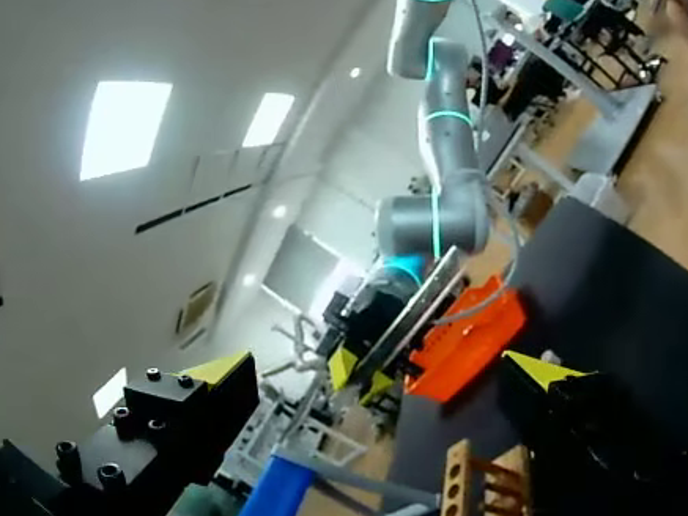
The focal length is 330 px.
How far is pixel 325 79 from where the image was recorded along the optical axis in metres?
3.532

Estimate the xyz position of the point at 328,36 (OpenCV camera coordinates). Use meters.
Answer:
(-0.220, -2.335, 2.998)

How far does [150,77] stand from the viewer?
150.6 centimetres

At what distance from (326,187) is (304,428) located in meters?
3.962

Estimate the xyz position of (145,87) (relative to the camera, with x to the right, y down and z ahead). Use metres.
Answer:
(-1.151, -0.926, 1.466)

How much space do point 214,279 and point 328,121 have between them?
273.9 centimetres

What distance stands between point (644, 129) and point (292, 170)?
4.096 m

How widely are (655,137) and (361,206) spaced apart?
4.627 meters

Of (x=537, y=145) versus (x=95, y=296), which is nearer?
(x=95, y=296)

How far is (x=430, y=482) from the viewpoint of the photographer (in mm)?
488

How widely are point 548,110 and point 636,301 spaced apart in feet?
14.361

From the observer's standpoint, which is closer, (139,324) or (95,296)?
(95,296)

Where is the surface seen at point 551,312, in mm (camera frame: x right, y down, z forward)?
(345, 98, 480)

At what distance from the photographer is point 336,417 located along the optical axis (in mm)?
4938

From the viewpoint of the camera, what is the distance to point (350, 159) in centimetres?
533.9

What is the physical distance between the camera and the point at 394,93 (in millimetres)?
4751

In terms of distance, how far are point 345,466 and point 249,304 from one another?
401.0cm

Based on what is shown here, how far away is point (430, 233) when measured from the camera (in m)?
0.474

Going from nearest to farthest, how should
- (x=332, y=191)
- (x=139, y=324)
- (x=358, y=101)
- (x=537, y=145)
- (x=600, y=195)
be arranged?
(x=600, y=195) < (x=139, y=324) < (x=537, y=145) < (x=358, y=101) < (x=332, y=191)

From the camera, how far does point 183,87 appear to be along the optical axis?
5.969 feet

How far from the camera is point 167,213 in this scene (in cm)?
255.0

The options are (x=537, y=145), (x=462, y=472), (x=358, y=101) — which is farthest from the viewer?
(x=358, y=101)

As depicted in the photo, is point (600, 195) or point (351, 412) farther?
point (351, 412)
